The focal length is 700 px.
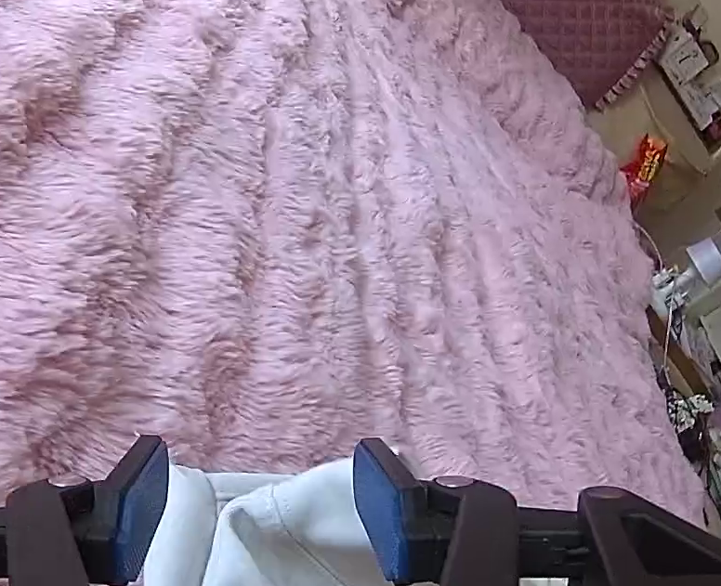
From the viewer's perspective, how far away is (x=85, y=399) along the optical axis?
21.8 centimetres

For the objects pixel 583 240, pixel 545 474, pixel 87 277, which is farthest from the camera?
pixel 583 240

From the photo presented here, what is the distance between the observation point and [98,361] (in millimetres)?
232

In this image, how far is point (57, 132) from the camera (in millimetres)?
296

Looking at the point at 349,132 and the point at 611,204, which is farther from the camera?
the point at 611,204

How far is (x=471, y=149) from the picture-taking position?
1038mm

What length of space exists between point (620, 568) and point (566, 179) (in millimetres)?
1446

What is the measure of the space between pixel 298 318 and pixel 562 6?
167.2 centimetres

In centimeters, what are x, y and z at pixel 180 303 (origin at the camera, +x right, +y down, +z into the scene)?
(-7.7, 0.4, 29.4)

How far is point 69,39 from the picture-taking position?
342mm

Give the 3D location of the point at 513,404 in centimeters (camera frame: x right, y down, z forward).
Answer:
(12.3, 8.8, 54.6)

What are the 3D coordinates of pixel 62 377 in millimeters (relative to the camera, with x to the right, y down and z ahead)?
(-96, 28, 212)

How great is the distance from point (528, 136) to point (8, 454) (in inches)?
53.21

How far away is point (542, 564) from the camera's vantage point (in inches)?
3.59

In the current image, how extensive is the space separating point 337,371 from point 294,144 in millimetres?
203

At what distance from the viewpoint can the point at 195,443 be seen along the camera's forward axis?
0.256 metres

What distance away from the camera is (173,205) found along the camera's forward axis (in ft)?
1.094

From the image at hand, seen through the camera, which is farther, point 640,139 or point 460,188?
point 640,139

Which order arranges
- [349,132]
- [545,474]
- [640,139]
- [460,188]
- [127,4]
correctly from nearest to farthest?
[127,4] < [545,474] < [349,132] < [460,188] < [640,139]

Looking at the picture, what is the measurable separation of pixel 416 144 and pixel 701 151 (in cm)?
166.1

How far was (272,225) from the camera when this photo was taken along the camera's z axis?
40.4cm

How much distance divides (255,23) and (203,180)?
0.959 feet
